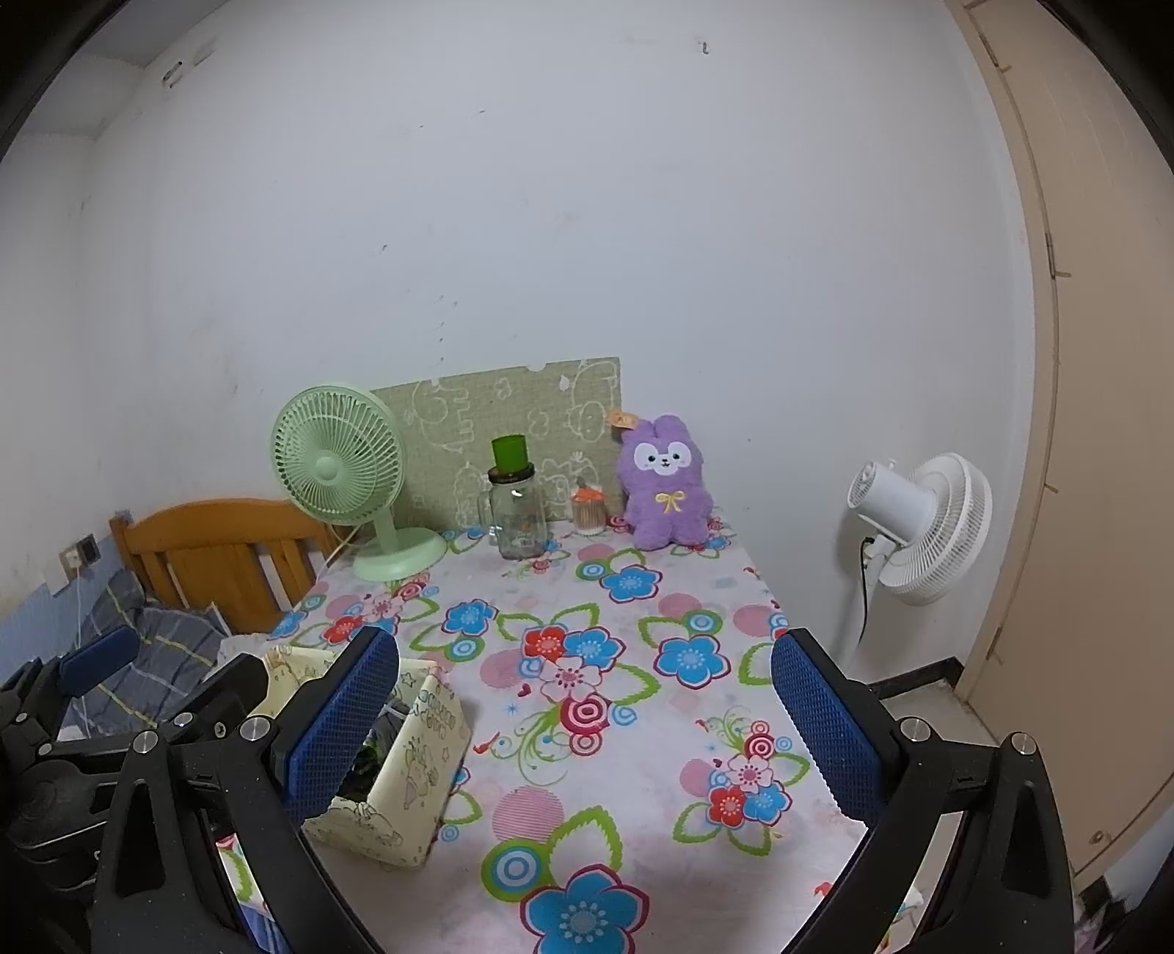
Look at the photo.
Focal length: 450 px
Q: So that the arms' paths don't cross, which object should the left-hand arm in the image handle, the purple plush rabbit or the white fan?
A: The purple plush rabbit.
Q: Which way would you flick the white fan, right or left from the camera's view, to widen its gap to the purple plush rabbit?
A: Right.
